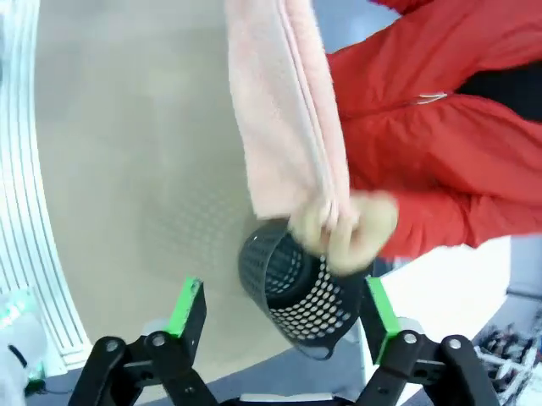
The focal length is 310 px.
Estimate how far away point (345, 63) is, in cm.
58.4
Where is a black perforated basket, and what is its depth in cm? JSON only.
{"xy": [313, 304], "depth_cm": 66.6}
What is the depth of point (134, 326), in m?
0.563
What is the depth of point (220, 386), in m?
1.613
